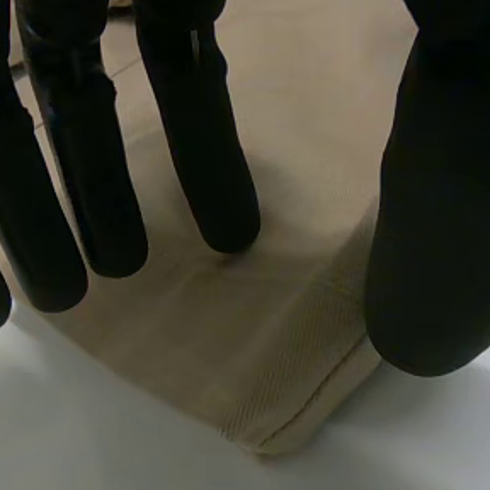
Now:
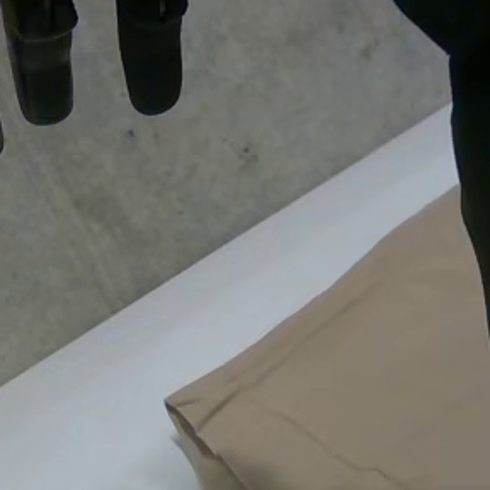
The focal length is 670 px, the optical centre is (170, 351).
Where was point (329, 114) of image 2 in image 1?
out of view
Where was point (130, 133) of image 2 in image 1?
out of view
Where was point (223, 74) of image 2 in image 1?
out of view
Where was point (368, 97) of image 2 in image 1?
out of view
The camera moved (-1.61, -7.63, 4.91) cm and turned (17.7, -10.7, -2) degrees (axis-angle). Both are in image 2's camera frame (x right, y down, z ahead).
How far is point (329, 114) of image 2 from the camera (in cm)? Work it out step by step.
In image 1: out of view, so can't triangulate
Estimated depth ≈ 77.6 cm
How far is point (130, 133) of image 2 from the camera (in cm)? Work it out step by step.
In image 1: out of view, so can't triangulate
Estimated depth ≈ 68.8 cm
